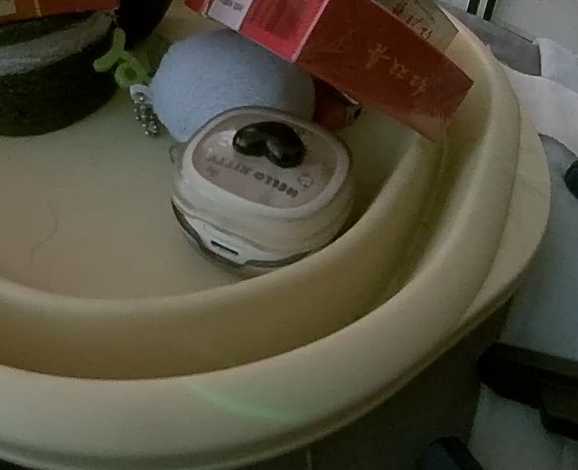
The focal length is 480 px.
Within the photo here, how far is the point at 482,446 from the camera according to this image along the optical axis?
0.122m

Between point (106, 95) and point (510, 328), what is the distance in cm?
17.8

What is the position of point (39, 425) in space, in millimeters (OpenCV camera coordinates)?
(-40, 30, 65)

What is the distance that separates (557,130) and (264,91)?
0.706ft

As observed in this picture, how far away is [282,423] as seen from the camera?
0.074m

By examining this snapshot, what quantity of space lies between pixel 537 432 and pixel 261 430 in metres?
0.104

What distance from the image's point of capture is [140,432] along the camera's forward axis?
0.068 metres

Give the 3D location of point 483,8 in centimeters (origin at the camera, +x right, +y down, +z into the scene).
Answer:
(90.4, -104.9, 187.3)

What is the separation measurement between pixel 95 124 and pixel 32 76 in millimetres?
33

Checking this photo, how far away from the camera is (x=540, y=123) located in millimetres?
263

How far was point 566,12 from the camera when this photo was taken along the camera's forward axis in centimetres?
172.9

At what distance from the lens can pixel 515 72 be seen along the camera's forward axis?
11.85 inches

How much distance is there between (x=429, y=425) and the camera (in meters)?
0.129

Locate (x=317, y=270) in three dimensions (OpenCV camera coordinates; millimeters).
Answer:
(6, 8, 103)

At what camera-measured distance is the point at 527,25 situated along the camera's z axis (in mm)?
1870

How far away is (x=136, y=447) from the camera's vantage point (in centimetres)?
6.7
